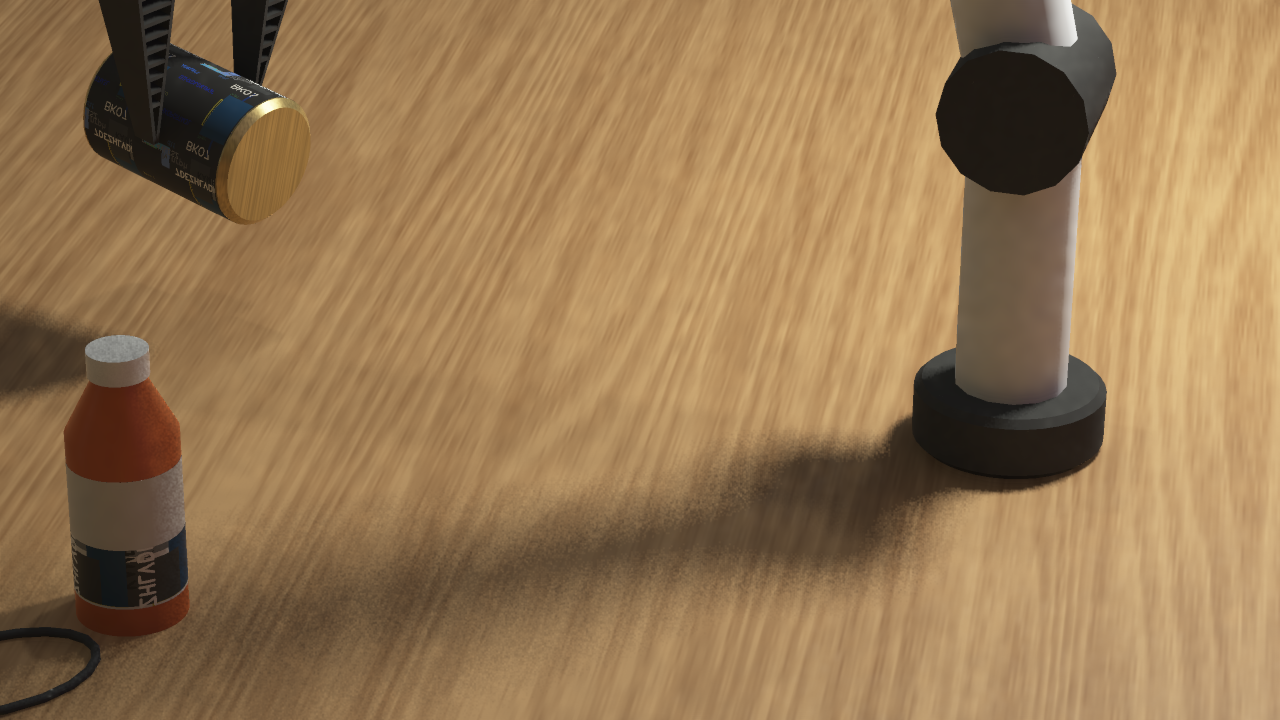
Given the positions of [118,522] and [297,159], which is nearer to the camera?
[118,522]

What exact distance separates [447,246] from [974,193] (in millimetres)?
415

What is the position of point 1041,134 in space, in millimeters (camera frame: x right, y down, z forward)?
(201, -113, 1800)

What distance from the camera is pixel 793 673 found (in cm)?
170.2

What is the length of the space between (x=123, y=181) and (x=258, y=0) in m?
0.295

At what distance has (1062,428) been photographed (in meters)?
1.871

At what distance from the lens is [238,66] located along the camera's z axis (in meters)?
2.002

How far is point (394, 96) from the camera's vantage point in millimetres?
2364

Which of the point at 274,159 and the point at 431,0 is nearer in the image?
the point at 274,159

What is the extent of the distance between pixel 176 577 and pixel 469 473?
0.684 feet

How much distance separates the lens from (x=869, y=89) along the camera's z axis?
2382mm

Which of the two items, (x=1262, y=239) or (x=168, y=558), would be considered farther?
(x=1262, y=239)

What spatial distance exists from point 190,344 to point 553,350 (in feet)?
0.671

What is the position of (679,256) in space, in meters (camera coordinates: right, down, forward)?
(0.023, -0.062, 2.135)

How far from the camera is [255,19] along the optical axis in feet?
6.494

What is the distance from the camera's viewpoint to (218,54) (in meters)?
2.430

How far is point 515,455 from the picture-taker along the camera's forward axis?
6.239ft
